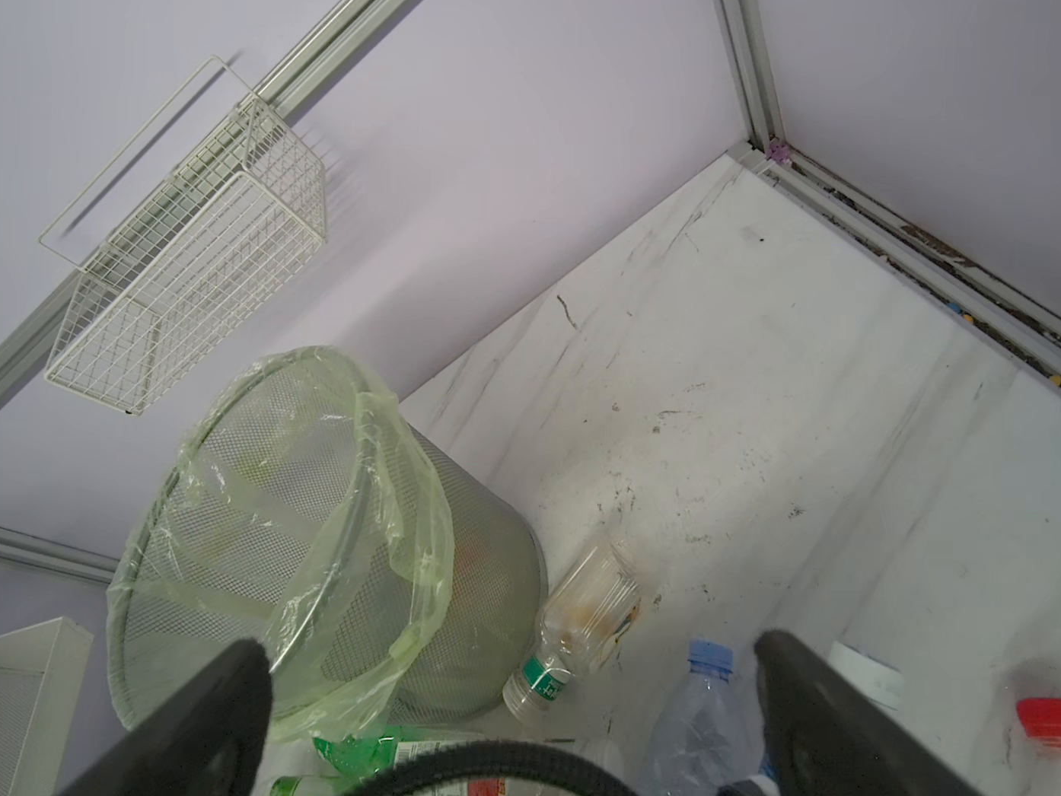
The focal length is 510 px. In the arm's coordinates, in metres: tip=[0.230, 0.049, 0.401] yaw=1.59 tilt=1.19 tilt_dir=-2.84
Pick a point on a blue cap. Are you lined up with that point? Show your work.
Blue cap: at (705, 653)
Spot straight below the gripper: (821, 739)
Error right in the picture: about -0.056 m
Error up in the picture: about 0.051 m
Picture right, in the arm's axes = (cos(yaw), sin(yaw)) = (cos(1.59), sin(1.59)) = (-0.019, 1.000)
Picture up, in the arm's axes = (-sin(yaw), cos(yaw)) = (-1.000, -0.019)
Move = error right * picture right + error up * picture up = -0.056 * (-0.019, 1.000) + 0.051 * (-1.000, -0.019) = (-0.050, -0.057) m
Target = tip + move = (0.230, 0.049) + (-0.050, -0.057) = (0.180, -0.008) m
Distance to move = sqrt((-0.050)^2 + (-0.057)^2) = 0.076 m
Lined up (within 0.02 m)? 0.076 >= 0.02, so no
